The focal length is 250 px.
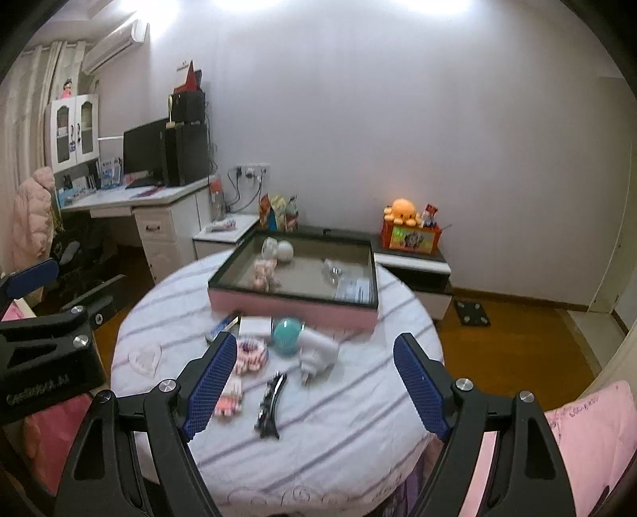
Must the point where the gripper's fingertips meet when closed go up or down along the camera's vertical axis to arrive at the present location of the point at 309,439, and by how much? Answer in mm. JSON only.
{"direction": "down", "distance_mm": 149}

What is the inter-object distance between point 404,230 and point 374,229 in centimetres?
27.8

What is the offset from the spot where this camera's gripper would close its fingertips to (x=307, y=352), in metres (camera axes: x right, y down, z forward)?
(-0.009, 0.064, 0.172)

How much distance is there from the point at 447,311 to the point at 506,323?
1.725 feet

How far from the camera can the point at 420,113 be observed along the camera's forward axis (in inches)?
43.12

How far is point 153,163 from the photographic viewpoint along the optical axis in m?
1.301

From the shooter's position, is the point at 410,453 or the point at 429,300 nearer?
the point at 410,453

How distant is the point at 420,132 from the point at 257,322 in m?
1.386

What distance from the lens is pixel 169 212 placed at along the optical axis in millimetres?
1072

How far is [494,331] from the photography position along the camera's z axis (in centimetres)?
130.1

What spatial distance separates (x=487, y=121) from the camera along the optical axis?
1.002 m

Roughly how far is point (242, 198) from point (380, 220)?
2.983ft

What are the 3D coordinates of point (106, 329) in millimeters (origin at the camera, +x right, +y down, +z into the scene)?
(-1376, 379, 1165)

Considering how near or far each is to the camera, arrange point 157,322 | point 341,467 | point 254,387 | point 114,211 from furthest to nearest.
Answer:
1. point 114,211
2. point 157,322
3. point 254,387
4. point 341,467

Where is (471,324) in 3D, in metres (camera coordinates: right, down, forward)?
(1.045, 0.340, 1.356)

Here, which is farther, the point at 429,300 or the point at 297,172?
the point at 297,172

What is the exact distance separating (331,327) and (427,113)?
4.516 feet

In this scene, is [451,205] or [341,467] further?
[451,205]

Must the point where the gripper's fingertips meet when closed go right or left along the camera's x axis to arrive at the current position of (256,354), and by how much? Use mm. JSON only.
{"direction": "left", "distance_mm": 78}

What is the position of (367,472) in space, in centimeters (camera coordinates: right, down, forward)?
(5.7, 21.3, 19.3)

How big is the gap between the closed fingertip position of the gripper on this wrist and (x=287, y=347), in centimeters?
22.0

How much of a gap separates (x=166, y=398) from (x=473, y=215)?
5.695ft

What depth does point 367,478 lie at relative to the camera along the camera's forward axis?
187mm

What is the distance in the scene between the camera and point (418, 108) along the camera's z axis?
3.551 feet

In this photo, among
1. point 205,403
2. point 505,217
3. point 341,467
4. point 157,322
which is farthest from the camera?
point 505,217

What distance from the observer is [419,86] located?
1.003 metres

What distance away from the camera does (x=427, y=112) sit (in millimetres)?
1081
